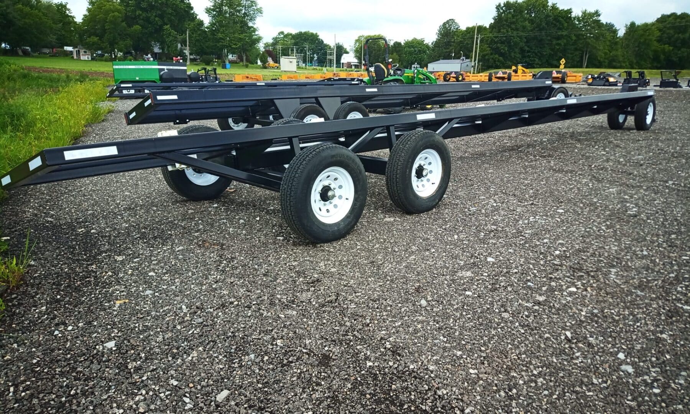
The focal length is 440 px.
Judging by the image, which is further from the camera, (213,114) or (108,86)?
(108,86)

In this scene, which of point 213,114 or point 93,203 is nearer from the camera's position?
point 93,203

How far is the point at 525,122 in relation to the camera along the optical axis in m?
6.78

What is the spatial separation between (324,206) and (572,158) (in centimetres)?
495

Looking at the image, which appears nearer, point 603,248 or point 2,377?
point 2,377

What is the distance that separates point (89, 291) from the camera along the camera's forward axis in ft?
9.77

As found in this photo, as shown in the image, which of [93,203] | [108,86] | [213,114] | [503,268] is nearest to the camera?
[503,268]

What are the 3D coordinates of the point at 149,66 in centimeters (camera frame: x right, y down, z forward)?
(-796, -570, 1800)

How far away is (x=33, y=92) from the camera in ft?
48.3

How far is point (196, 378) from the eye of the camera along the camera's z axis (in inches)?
85.0

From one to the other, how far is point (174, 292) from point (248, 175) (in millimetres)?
1196

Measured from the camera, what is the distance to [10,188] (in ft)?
10.1

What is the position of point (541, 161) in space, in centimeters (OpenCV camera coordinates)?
(300, -69, 675)

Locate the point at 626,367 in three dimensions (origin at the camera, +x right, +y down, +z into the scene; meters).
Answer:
(1.41, 0.81, 2.21)

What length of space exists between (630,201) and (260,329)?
4.26m

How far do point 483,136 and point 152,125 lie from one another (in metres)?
8.01

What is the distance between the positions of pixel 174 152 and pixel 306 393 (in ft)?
6.91

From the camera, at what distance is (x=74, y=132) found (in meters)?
8.81

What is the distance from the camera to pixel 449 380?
2146 millimetres

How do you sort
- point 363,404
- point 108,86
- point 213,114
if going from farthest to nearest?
point 108,86, point 213,114, point 363,404

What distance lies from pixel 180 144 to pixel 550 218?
343cm

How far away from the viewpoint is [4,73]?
1988 cm

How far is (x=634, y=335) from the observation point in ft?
8.11
